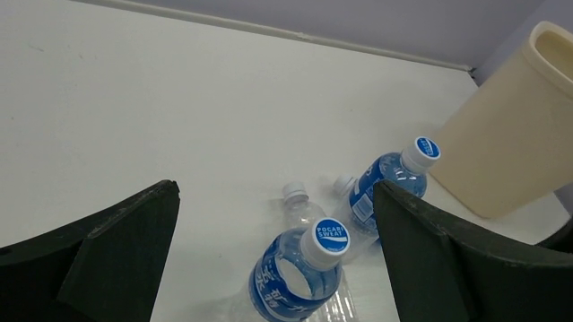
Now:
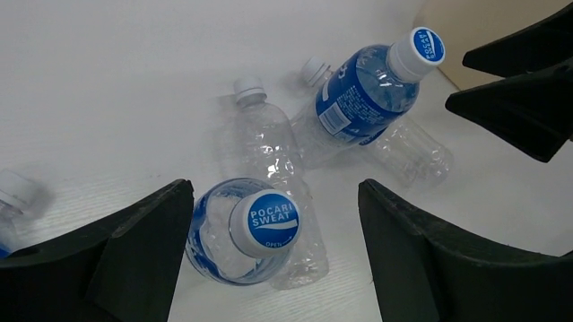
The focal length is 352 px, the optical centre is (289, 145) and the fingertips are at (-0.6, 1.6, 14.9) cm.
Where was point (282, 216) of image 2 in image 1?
[337, 233]
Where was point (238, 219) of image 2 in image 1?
[309, 233]
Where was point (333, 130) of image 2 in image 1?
[363, 217]
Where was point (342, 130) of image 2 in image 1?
[371, 216]
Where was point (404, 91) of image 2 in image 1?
[416, 182]
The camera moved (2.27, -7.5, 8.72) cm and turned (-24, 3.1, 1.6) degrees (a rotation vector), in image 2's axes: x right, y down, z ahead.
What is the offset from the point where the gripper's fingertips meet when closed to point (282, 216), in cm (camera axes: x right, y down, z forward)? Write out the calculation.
Match in image 1: (337, 233)
Lens distortion: small
Corrected for the turn = (337, 233) rotated by (24, -3.1, -1.6) degrees = (317, 82)
Parallax in y = 82 - 216 = -134 px
Pixels from centre = 82 - 145 = -63 px
Depth = (focal length · move down - pixels from centre · move ahead) / parallax = (352 · (-7.5) - (-63) · 8.72) / (-134) = (-2640 - (-549.36)) / (-134) = -2090.64 / (-134) = 15.6 cm
Right of the camera = (x - centre x) · depth / focal length = (282 - 289) · 15.6 / 352 = -0.3 cm
Down from the camera = (y - centre y) · depth / focal length = (216 - 145) · 15.6 / 352 = 3.1 cm
From the fingertips = (right, down, depth) - fingertips = (-0.3, 3.1, 15.6) - (-0.6, 1.6, 14.9) = (0.3, 1.5, 0.7) cm
Between the fingers? maybe
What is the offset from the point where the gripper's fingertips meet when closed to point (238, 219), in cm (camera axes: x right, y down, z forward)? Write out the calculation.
Match in image 1: (309, 233)
Lens distortion: small
Corrected for the turn = (309, 233) rotated by (24, -3.1, -1.6) degrees = (290, 83)
Parallax in y = 83 - 219 = -136 px
Pixels from centre = 83 - 145 = -62 px
Depth = (focal length · move down - pixels from centre · move ahead) / parallax = (352 · (-7.5) - (-62) · 8.72) / (-136) = (-2640 - (-540.64)) / (-136) = -2099.36 / (-136) = 15.4 cm
Right of the camera = (x - centre x) · depth / focal length = (238 - 289) · 15.4 / 352 = -2.2 cm
Down from the camera = (y - centre y) · depth / focal length = (219 - 145) · 15.4 / 352 = 3.2 cm
From the fingertips = (right, down, depth) - fingertips = (-2.2, 3.2, 15.4) - (-0.6, 1.6, 14.9) = (-1.6, 1.6, 0.5) cm
Between the fingers? maybe
